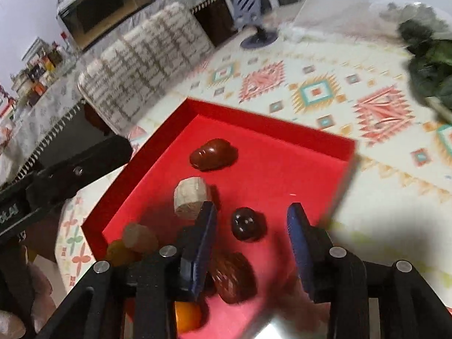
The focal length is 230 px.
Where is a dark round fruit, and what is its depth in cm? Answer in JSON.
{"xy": [248, 225], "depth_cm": 17.1}
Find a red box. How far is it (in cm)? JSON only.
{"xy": [287, 163], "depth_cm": 22.4}
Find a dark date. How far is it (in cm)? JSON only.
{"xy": [232, 272], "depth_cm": 15.0}
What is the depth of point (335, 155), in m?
0.204
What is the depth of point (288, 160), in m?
0.225
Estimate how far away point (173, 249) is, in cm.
7.8
